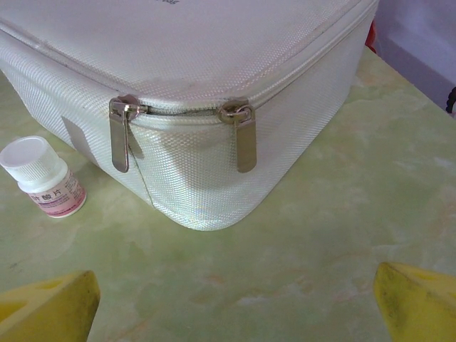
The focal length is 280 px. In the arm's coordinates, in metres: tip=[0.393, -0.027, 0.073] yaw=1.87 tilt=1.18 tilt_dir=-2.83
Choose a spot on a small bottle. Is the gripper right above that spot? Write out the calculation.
Small bottle: at (43, 176)
Where the gripper would land: (239, 328)
Offset right in the picture ≈ -0.111 m
Offset up in the picture ≈ 0.071 m
Picture right, in the arm's axes = (cos(yaw), sin(yaw)) = (cos(1.87), sin(1.87)) = (-0.295, 0.956)
Picture up, in the arm's axes = (-sin(yaw), cos(yaw)) = (-0.956, -0.295)
Move = offset right × picture right + offset up × picture up = -0.111 × (-0.295, 0.956) + 0.071 × (-0.956, -0.295) = (-0.035, -0.127) m
New position = tip + move = (0.393, -0.027) + (-0.035, -0.127) = (0.358, -0.154) m
Length of the move = √((-0.035)² + (-0.127)²) = 0.132 m
Lined up (within 0.02 m)? 0.132 ≥ 0.02, so no
